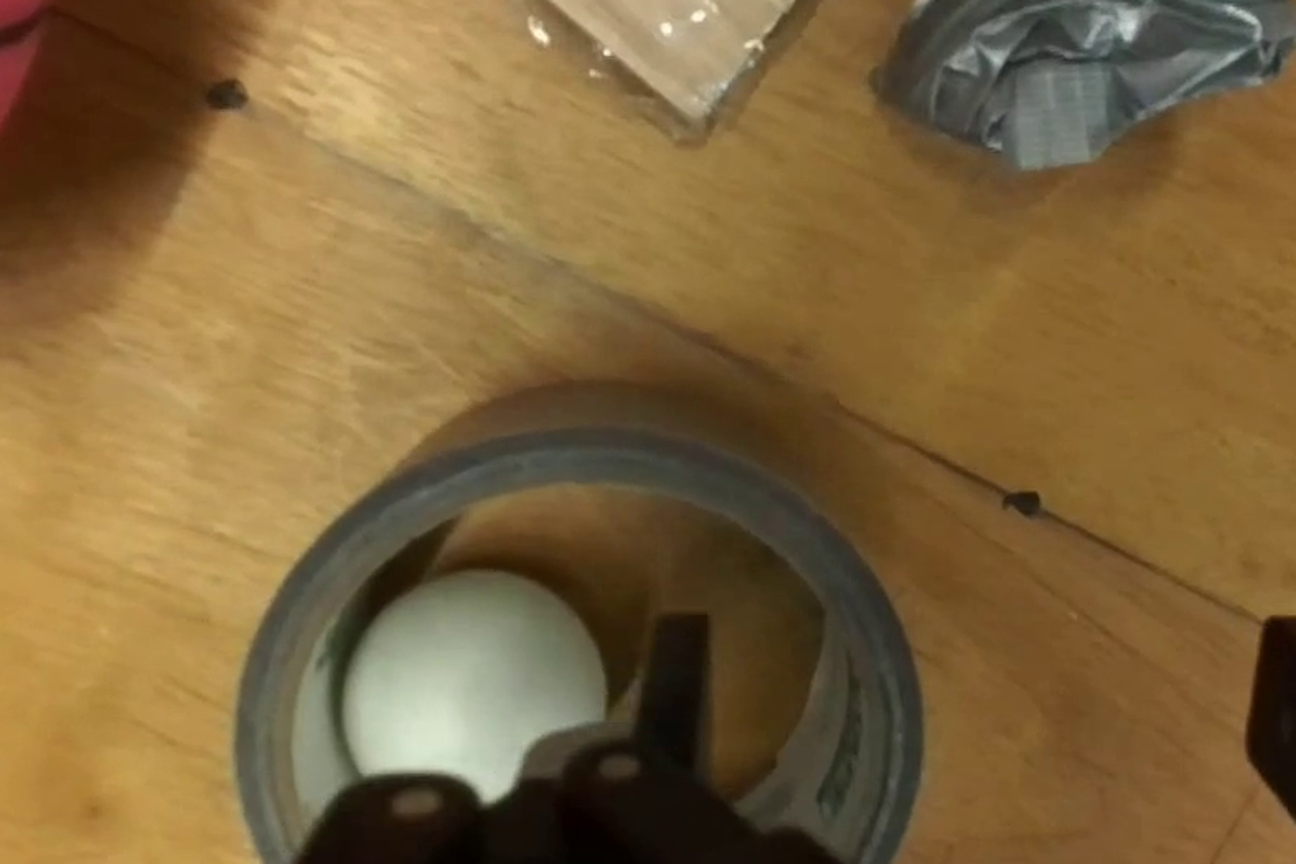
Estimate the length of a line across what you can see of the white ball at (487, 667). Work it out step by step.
Physical size ≈ 3.9 cm
Endpoints: (356, 766), (568, 607)
Apparent size = √((568 − 356)² + (766 − 607)²) = 265 px
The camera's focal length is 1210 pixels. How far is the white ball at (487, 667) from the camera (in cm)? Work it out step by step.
Depth = focal length × physical size ÷ apparent size = 1210 × 3.9 ÷ 265 = 17.8 cm
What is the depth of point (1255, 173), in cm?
20.2
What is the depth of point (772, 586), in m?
0.211
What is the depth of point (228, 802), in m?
0.211
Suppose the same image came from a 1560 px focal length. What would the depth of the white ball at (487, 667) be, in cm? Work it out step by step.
Depth = focal length × physical size ÷ apparent size = 1560 × 3.9 ÷ 265 = 23.0 cm
